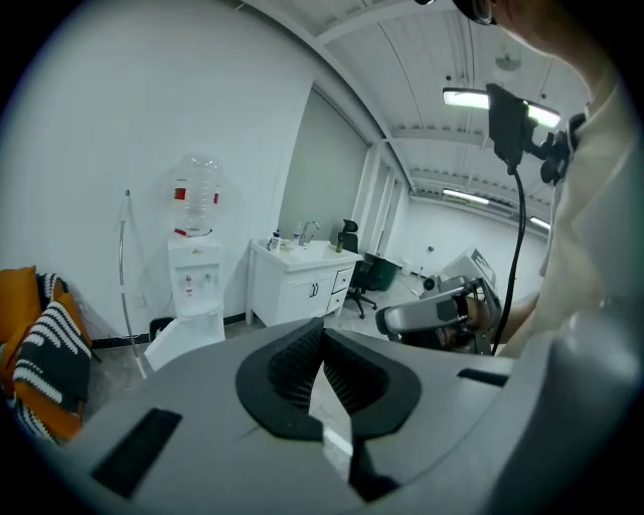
[request] I'd like the distance from the camera to point (310, 311). (in m) Use a full sentence.
[reply] The camera's distance to point (310, 311) comes out to 1.31 m.
[request] Distance, the dispenser at pixel (194, 280) to point (412, 142) (m)? Use a full sentence.
[reply] The straight-line distance between the dispenser at pixel (194, 280) and point (412, 142) is 3.72 m.
